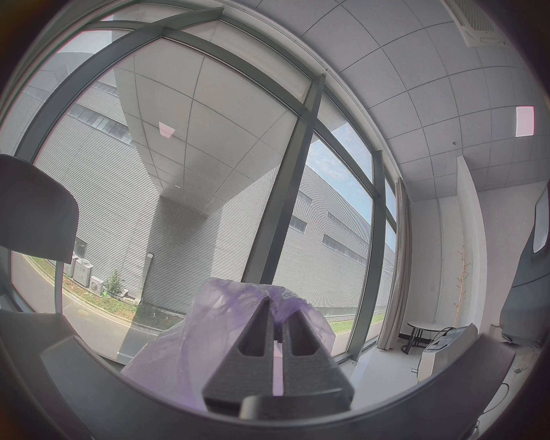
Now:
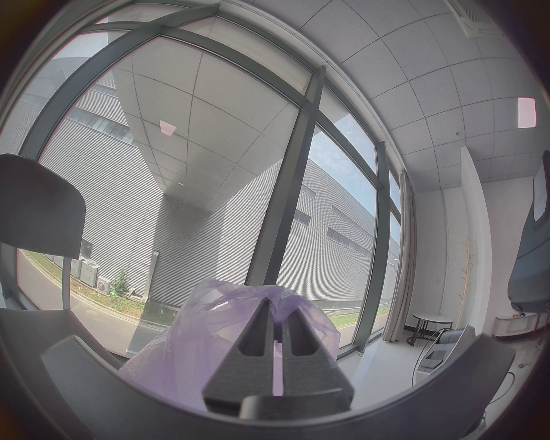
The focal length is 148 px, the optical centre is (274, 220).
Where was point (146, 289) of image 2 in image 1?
[139, 291]
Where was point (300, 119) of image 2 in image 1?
[298, 127]
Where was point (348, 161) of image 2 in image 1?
[345, 168]
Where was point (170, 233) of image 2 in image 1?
[164, 236]
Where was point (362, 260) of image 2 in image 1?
[357, 267]
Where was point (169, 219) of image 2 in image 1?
[164, 222]
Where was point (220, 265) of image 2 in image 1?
[214, 269]
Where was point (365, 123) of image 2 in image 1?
[362, 131]
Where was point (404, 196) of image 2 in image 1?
[400, 204]
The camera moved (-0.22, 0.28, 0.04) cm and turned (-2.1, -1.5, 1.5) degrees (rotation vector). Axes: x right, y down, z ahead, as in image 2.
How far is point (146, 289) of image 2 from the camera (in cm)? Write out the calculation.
Match in image 1: (139, 291)
Lens distortion: too large to triangulate
Estimated depth ≈ 47.9 cm
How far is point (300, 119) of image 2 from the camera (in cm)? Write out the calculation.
Match in image 1: (298, 127)
Lens distortion: too large to triangulate
Estimated depth ≈ 96.7 cm
